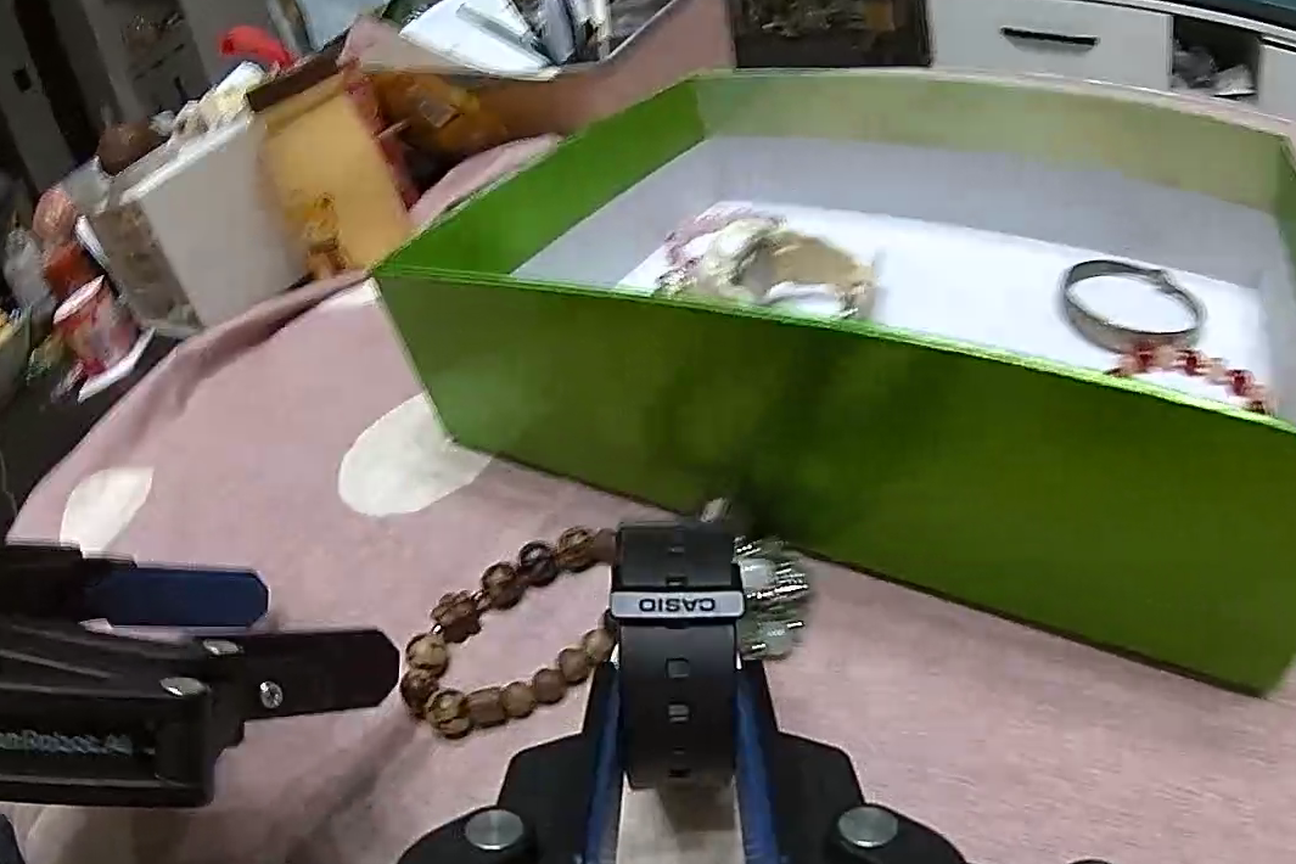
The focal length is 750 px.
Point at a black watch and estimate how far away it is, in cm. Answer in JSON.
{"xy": [677, 607], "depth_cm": 11.1}
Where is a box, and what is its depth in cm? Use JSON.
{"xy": [1163, 525], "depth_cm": 12.3}
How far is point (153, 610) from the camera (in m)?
0.18
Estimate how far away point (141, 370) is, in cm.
42.7
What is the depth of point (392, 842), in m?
0.15
